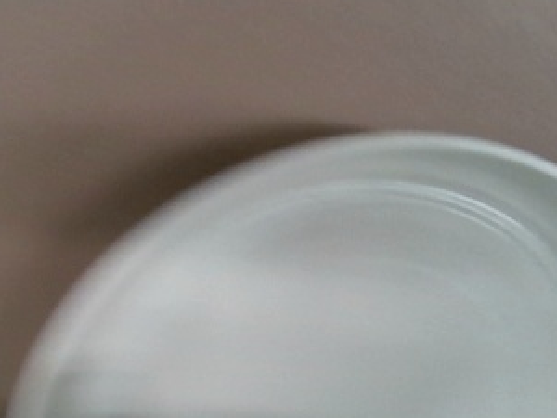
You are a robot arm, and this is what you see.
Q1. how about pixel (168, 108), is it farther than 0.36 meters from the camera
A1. No

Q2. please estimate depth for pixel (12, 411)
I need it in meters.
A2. 0.20 meters

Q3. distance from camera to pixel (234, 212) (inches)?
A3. 7 inches

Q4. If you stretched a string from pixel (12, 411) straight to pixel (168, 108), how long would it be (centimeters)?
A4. 10 centimeters

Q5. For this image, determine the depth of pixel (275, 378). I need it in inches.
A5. 8 inches

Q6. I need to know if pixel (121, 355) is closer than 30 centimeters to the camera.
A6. Yes

